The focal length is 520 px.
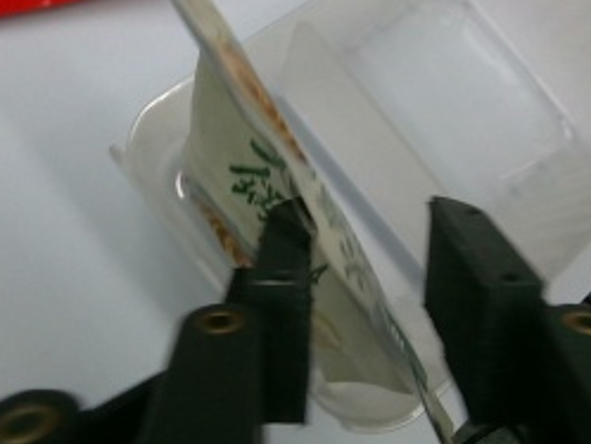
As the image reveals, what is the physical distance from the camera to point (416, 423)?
245 mm

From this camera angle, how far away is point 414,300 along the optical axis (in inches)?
10.05

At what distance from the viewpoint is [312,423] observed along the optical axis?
23.8 centimetres

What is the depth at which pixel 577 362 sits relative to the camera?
0.195 ft

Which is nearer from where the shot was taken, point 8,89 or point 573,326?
point 573,326

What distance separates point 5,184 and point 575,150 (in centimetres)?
29.3

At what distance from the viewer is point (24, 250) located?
0.232 meters

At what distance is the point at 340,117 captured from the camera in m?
0.244

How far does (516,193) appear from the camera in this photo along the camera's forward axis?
0.908 ft

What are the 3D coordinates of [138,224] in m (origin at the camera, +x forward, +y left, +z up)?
(0.243, 0.072, -0.001)

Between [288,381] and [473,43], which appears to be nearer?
[288,381]

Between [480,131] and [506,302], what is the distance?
0.229 meters

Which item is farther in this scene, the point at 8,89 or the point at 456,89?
the point at 456,89

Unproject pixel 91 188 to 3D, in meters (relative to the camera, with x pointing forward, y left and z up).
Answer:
(0.242, 0.093, 0.015)

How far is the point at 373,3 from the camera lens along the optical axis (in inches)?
10.23

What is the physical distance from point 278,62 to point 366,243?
0.097m

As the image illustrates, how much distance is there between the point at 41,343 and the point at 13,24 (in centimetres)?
15.0
